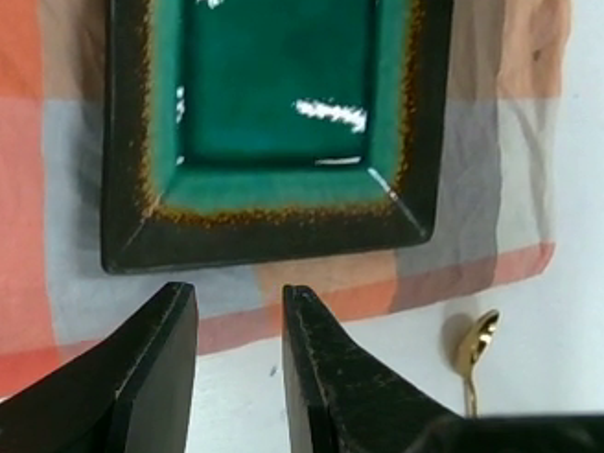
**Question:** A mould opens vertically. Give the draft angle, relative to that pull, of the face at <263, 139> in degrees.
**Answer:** 89

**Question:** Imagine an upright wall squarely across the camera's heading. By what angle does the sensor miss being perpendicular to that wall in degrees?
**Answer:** 42

